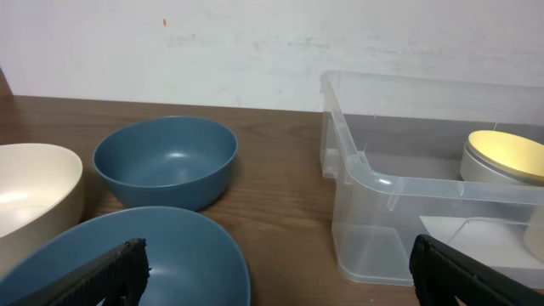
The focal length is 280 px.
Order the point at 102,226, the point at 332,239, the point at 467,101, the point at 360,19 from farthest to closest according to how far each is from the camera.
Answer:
the point at 360,19, the point at 467,101, the point at 332,239, the point at 102,226

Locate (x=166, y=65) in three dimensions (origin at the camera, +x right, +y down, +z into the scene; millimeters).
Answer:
(-223, -182, 566)

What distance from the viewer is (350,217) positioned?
0.233 meters

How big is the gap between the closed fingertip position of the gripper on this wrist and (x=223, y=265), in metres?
0.150

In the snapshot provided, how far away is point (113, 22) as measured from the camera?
0.524 m

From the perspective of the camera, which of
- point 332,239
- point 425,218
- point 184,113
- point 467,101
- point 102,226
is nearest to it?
point 425,218

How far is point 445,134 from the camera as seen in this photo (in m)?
0.450

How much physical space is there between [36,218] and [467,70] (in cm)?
72.0

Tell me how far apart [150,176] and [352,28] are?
443mm

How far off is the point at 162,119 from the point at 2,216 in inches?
8.24

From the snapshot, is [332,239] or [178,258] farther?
[332,239]

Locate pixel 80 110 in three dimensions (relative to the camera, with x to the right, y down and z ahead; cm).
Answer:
(-39.3, -8.6, 55.4)

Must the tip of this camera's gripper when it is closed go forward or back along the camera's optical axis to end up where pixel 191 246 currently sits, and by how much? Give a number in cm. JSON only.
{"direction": "forward", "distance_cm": 15.4}

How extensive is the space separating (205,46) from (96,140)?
0.265m

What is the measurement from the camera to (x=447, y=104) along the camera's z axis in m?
0.425

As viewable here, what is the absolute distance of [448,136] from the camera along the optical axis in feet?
1.481

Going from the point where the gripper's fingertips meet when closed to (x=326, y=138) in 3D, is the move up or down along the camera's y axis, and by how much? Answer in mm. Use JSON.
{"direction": "up", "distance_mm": 54}

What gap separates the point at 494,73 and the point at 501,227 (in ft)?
1.645

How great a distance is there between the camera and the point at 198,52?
1.810ft

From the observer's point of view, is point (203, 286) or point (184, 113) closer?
point (203, 286)

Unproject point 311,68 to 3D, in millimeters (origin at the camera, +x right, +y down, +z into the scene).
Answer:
(77, -175, 567)

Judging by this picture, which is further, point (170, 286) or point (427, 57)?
point (427, 57)

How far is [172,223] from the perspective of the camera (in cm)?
25.1

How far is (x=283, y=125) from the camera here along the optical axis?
21.76 inches

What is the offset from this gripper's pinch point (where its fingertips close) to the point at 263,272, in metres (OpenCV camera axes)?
(-0.010, 0.084, 0.176)

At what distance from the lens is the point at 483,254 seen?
23.9cm

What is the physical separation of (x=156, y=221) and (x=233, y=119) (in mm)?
339
